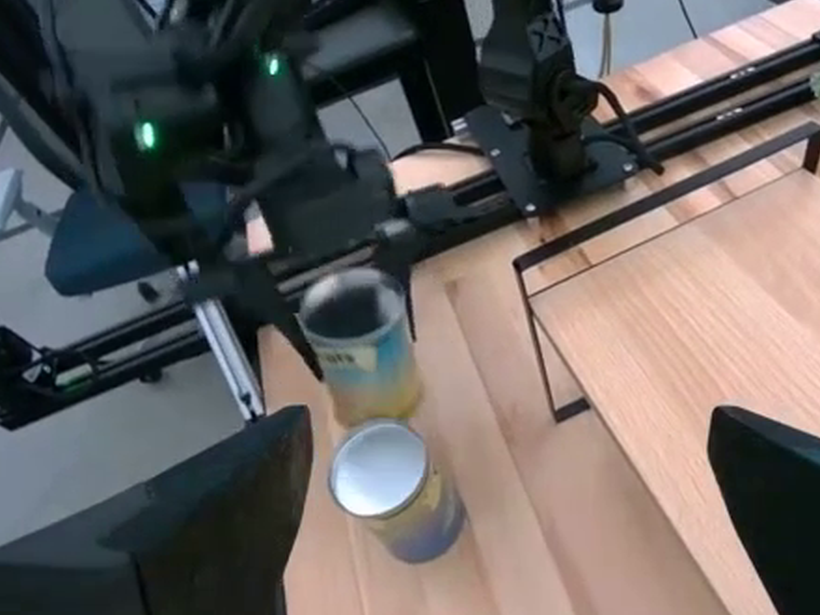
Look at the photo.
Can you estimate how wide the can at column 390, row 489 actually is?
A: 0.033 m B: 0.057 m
B
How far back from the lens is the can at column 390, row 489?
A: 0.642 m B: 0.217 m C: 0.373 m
C
